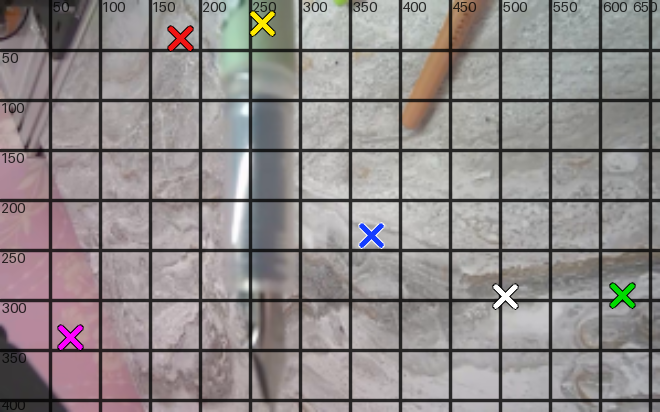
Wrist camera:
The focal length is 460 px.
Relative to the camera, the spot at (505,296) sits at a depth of 24.5 cm.
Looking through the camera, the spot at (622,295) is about 21.6 cm away.
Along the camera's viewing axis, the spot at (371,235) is 28.3 cm out.
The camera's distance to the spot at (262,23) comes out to 6.5 cm.
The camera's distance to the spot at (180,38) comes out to 34.6 cm.
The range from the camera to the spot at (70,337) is 58.7 cm.
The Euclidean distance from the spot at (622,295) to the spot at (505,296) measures 4.7 cm.
